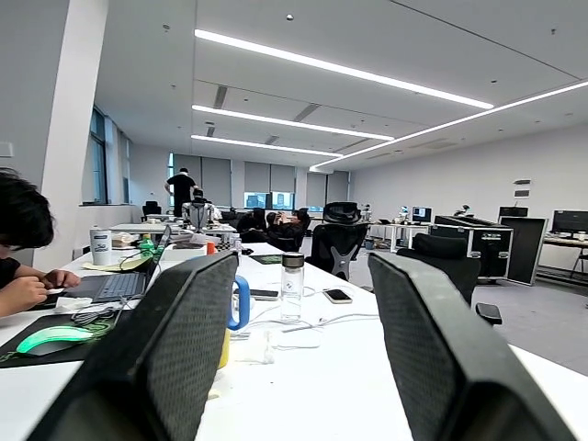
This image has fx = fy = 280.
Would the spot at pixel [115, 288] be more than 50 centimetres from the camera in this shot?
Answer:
yes
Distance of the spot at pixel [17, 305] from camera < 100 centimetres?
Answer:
yes
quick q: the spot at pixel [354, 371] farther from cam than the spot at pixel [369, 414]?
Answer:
yes
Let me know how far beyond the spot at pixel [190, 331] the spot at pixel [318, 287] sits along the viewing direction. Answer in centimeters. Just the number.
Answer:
99.8
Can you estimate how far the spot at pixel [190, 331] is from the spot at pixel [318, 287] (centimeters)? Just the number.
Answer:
101.5
